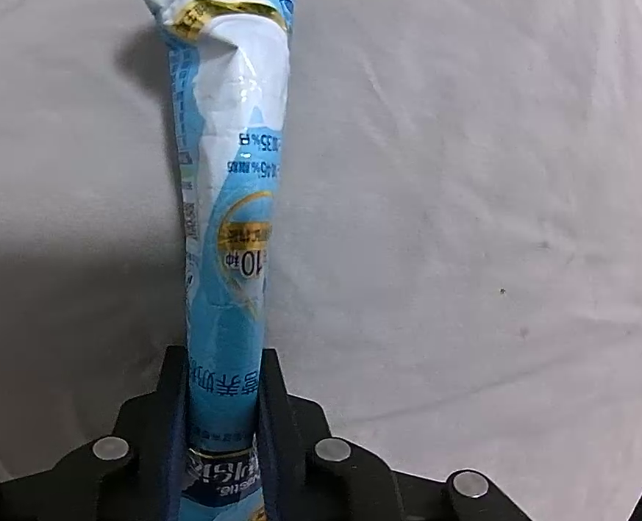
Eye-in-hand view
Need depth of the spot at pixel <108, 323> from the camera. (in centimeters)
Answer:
About 10 cm.
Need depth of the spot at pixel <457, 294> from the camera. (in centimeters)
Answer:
About 12 cm.
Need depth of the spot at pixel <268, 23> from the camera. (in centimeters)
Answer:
About 8 cm.
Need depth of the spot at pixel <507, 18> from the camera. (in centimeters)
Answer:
About 11 cm.
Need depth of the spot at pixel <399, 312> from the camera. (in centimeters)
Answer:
About 11 cm.
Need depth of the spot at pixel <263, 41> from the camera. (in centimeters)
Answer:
About 8 cm.
